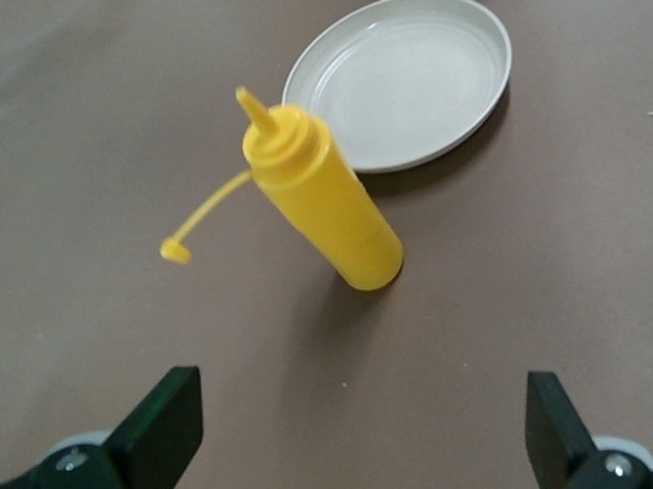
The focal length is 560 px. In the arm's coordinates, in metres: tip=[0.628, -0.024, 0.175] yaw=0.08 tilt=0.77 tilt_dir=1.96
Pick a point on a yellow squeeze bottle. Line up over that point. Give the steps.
Yellow squeeze bottle: pixel (302, 171)
Where the gripper would land: (476, 463)
Error right in the image ~ -0.052 m
Error up in the image ~ 0.116 m
Image right, in the arm's axes = (cos(yaw), sin(yaw)) = (cos(0.08), sin(0.08)) = (0.997, 0.080)
Image up, in the arm's axes = (-sin(yaw), cos(yaw)) = (-0.080, 0.997)
Move = error right * image right + error up * image up = -0.052 * (0.997, 0.080) + 0.116 * (-0.080, 0.997) = (-0.061, 0.111) m
Target = tip + move = (0.628, -0.024) + (-0.061, 0.111) = (0.567, 0.087) m
Distance to move = sqrt((-0.061)**2 + 0.111**2) = 0.127 m
Lined up to begin with (within 0.02 m)? 0.127 >= 0.02, so no
